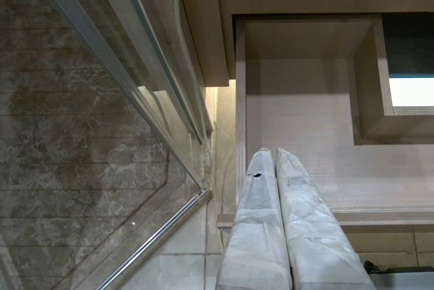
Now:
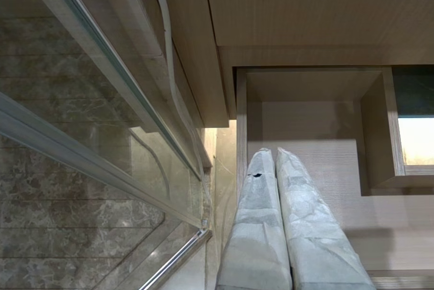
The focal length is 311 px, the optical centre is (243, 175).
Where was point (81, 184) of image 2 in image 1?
[86, 149]
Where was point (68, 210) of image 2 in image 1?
[74, 173]
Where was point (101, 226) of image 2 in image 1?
[106, 187]
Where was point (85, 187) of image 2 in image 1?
[90, 152]
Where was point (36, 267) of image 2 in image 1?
[43, 226]
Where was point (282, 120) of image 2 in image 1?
[279, 77]
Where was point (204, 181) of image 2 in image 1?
[205, 144]
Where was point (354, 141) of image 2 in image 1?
[347, 96]
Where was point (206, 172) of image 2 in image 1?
[207, 135]
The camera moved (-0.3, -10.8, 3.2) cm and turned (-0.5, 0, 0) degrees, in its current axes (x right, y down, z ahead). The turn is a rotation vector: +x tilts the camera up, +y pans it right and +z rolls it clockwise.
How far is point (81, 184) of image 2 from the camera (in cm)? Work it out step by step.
Same point in image 1: (86, 149)
Lens distortion: small
Corrected for the turn = (86, 149) rotated by (0.5, 0, 0) degrees = (86, 146)
Shift in y = 146 − 184 = -38 px
Pixels from centre = 146 − 175 = -29 px
Depth = (focal length × move down − pixels from centre × move ahead) ÷ shift = (311 × (-10.8) − (-29) × 3.2) ÷ (-38) = (-3358.8 − (-92.8)) ÷ (-38) = -3266 ÷ (-38) = 85.9 cm
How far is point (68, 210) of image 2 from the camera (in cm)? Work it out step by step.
Same point in image 1: (74, 173)
Lens distortion: small
Corrected for the turn = (74, 173) rotated by (0.5, 0, 0) degrees = (74, 170)
Shift in y = 170 − 210 = -40 px
Pixels from centre = 170 − 175 = -5 px
Depth = (focal length × move down − pixels from centre × move ahead) ÷ shift = (311 × (-10.8) − (-5) × 3.2) ÷ (-40) = (-3358.8 − (-16)) ÷ (-40) = -3342.8 ÷ (-40) = 83.6 cm
